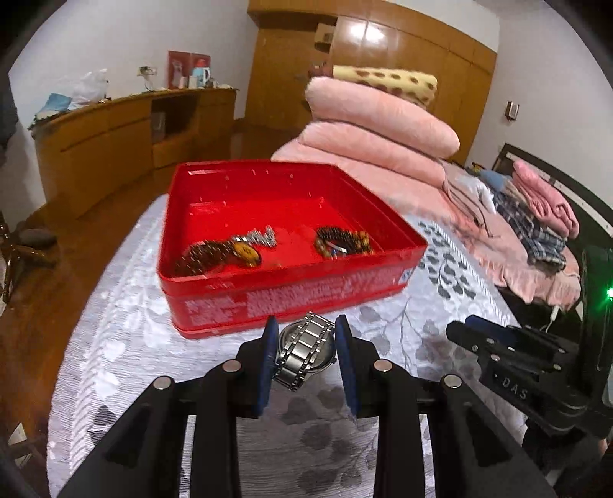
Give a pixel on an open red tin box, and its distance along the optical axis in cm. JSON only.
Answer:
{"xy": [268, 299], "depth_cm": 16.7}

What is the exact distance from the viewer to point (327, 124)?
0.808m

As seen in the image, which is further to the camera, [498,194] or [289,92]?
[289,92]

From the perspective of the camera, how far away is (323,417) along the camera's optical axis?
0.464 feet

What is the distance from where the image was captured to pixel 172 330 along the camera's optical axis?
0.167 meters

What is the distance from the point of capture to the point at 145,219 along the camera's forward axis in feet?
0.888

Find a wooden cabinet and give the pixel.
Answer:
[115, 133]

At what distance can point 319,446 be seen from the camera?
0.123 metres

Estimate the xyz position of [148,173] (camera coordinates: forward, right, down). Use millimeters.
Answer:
(1360, -1166, -645)

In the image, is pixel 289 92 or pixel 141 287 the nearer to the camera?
pixel 141 287

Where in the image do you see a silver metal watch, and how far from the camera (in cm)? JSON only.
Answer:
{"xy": [307, 351], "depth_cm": 11.0}

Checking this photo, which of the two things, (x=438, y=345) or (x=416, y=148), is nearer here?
(x=438, y=345)

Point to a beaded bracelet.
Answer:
[343,239]

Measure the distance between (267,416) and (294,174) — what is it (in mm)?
325

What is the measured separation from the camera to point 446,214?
708 mm

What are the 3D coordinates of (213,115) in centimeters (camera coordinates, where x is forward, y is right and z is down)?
(187.5, -92.2, -143.9)

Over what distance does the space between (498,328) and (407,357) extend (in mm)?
92

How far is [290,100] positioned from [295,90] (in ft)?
0.587

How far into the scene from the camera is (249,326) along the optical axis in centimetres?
18.2

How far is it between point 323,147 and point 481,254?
0.746 metres

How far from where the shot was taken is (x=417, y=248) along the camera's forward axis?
0.208m
